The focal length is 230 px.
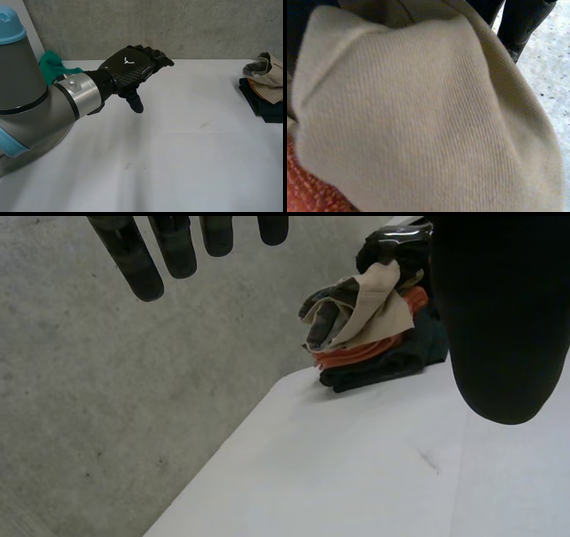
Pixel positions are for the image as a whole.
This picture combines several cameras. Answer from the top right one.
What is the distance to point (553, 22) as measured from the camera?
566 millimetres

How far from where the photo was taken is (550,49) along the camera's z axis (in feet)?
1.80

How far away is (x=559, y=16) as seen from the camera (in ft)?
1.87

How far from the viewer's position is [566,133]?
1.606ft

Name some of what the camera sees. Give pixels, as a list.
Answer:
- orange towel (294, 203)
- beige cloth (425, 129)

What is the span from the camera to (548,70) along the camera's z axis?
534 mm

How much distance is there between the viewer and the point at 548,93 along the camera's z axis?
1.702 feet

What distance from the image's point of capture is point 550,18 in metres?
0.57

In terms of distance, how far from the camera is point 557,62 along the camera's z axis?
0.54 m
